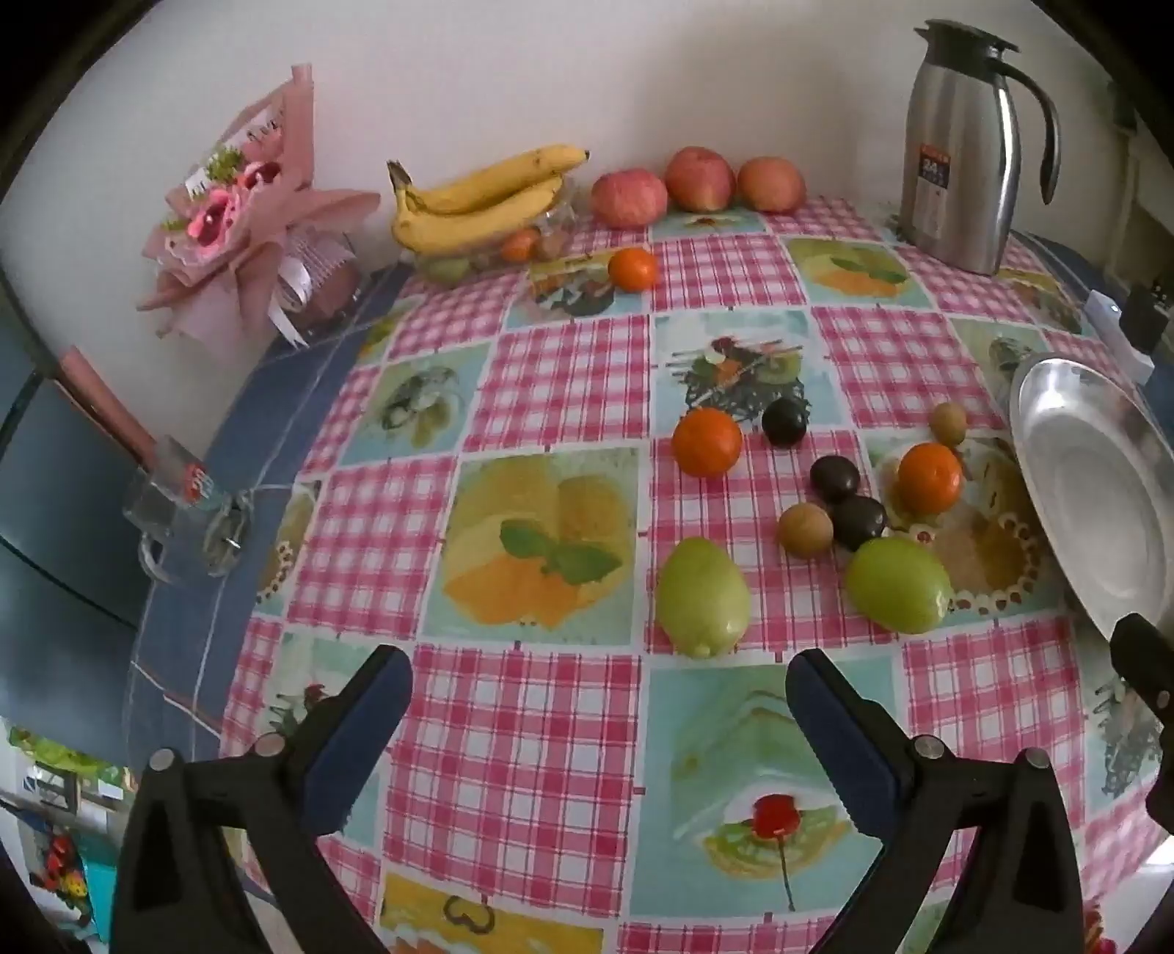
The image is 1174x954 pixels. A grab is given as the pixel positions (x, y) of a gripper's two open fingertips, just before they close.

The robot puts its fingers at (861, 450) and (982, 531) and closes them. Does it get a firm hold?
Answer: Yes

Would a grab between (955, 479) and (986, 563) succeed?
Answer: No

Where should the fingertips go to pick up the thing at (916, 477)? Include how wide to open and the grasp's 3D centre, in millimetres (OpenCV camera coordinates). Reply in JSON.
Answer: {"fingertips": [[882, 458], [963, 522]], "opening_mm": 59, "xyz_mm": [174, -14, 193]}

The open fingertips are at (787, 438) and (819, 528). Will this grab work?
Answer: No

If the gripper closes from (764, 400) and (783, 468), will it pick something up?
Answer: Yes

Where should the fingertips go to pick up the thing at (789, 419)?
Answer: [[743, 424], [823, 440]]

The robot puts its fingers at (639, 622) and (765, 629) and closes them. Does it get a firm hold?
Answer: Yes

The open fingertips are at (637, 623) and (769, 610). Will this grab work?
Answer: Yes

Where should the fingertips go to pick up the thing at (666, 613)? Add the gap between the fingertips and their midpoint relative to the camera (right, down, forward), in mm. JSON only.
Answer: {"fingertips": [[636, 611], [768, 600]], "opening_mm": 60, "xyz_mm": [48, 39, 194]}

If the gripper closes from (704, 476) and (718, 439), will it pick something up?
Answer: No

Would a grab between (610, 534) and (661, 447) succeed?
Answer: No

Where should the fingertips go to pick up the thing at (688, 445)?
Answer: [[653, 458], [760, 455]]

